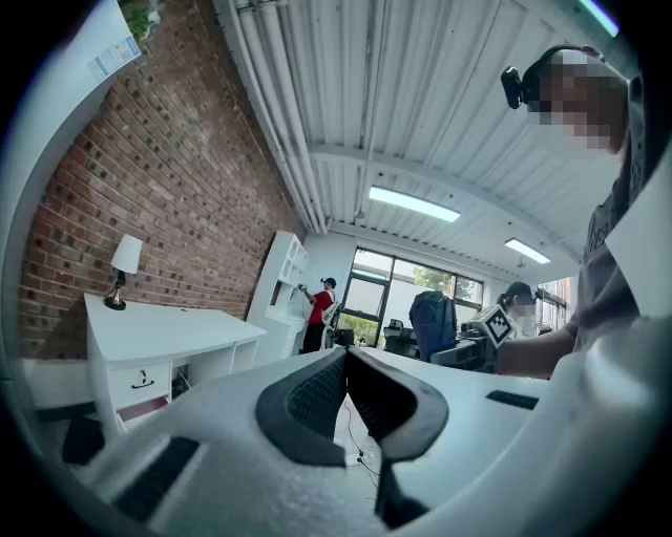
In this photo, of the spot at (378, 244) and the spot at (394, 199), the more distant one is the spot at (378, 244).
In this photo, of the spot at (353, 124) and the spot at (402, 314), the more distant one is the spot at (402, 314).
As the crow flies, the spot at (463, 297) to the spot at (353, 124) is 14 feet.
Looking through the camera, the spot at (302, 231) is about 11 feet away.
